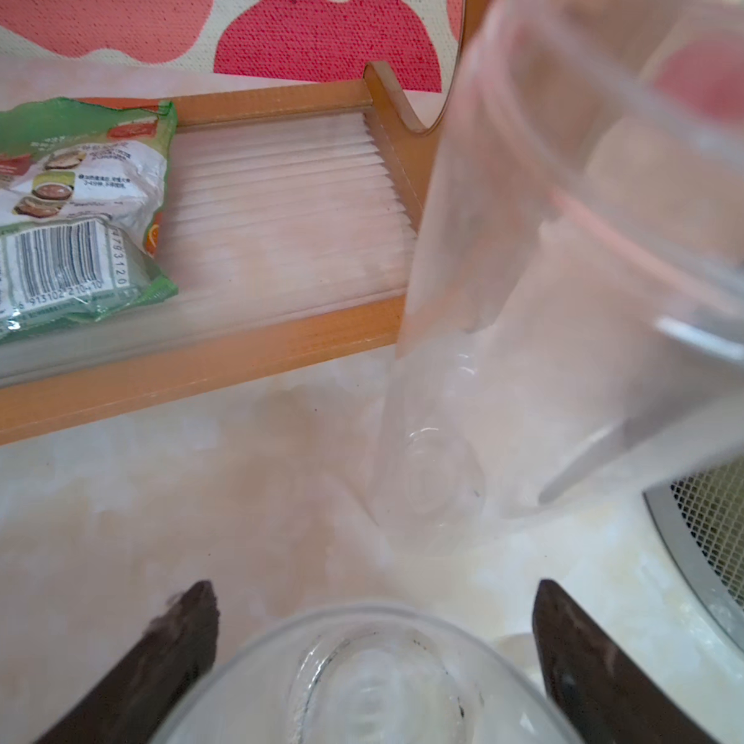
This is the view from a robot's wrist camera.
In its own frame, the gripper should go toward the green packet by 141 millimetres to the left and 53 millimetres up.
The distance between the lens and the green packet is 168 millimetres.
